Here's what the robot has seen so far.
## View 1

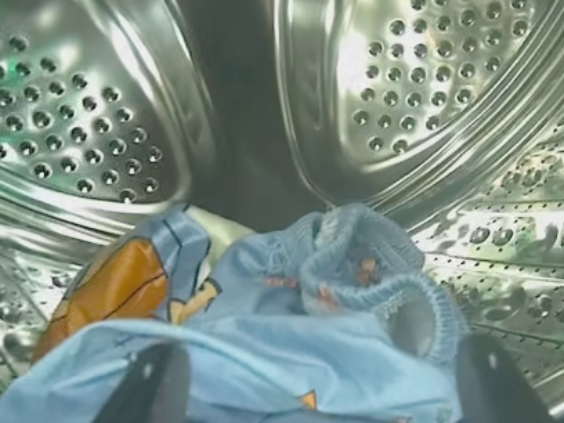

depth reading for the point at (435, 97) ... 17.2in.
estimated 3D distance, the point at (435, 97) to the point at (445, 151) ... 1.4in.
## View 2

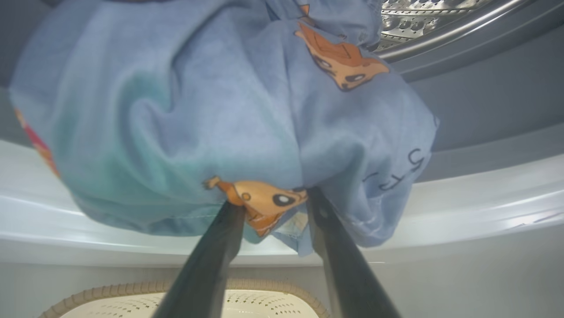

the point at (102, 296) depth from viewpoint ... 7.2in.
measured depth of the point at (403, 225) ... 6.0in.
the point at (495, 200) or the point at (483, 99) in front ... The point at (483, 99).
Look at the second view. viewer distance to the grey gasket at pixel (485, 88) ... 3.8in.
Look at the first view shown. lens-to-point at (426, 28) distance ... 16.4in.
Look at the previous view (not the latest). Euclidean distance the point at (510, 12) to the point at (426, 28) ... 2.0in.
